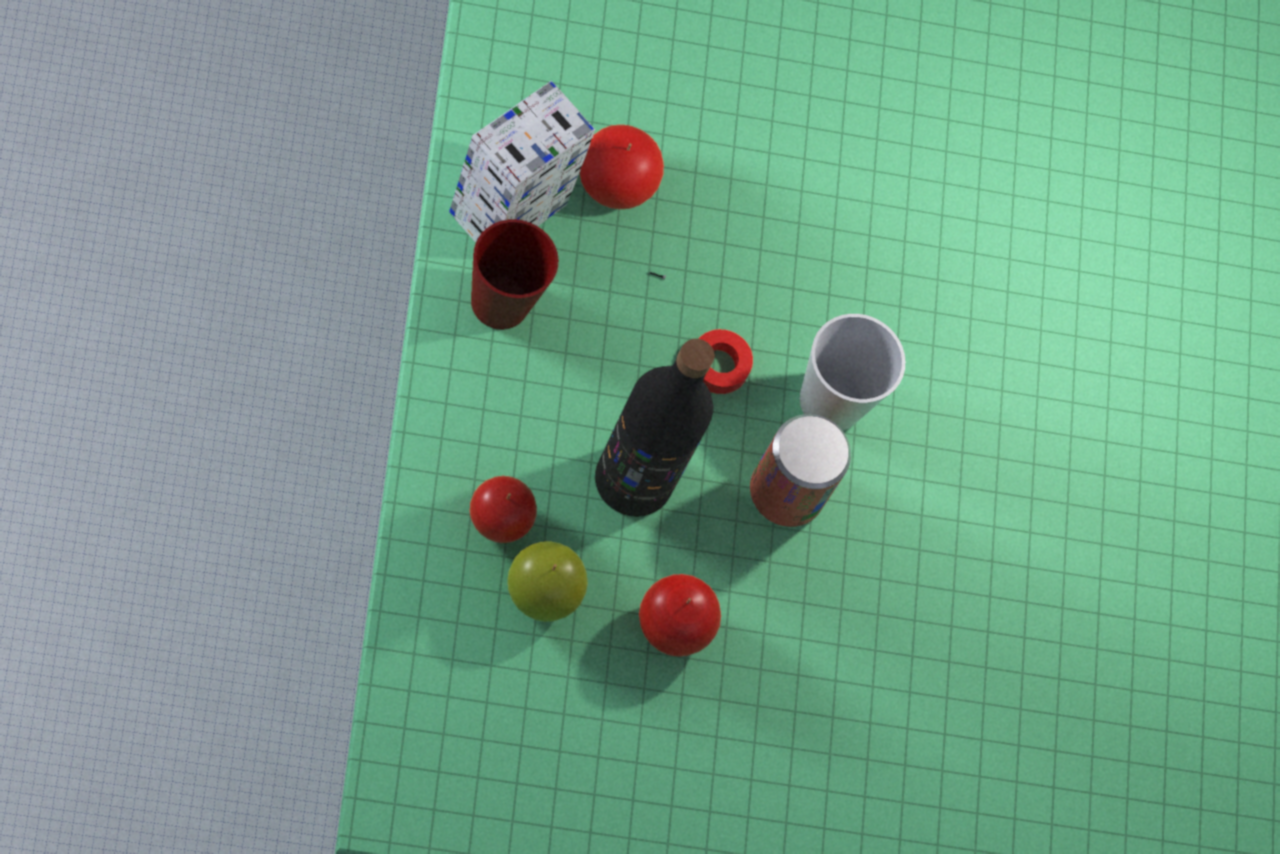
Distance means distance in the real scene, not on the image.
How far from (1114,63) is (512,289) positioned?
27.22 inches

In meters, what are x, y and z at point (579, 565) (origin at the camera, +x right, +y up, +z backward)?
(-0.055, -0.127, -3.119)

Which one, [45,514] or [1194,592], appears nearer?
[1194,592]

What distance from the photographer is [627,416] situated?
3062mm

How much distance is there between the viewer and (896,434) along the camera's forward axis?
3292 mm

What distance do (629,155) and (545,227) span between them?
11.2cm

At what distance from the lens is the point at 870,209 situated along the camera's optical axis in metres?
3.379

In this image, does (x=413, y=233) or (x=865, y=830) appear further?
(x=413, y=233)

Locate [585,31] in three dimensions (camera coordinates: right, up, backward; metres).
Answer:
(-0.054, 0.393, -3.395)

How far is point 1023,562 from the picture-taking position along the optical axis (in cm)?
326.6

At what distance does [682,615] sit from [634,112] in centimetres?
55.1

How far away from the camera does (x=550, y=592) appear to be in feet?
10.166

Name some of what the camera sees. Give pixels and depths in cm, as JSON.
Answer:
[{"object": "can", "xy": [800, 470], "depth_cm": 313.8}, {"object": "bottle", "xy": [657, 433], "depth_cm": 303.4}]

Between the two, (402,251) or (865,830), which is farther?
(402,251)

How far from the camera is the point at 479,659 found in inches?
123.18

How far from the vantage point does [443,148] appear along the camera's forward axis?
130.62 inches

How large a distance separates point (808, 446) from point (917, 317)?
260mm

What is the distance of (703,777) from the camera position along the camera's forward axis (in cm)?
312.6
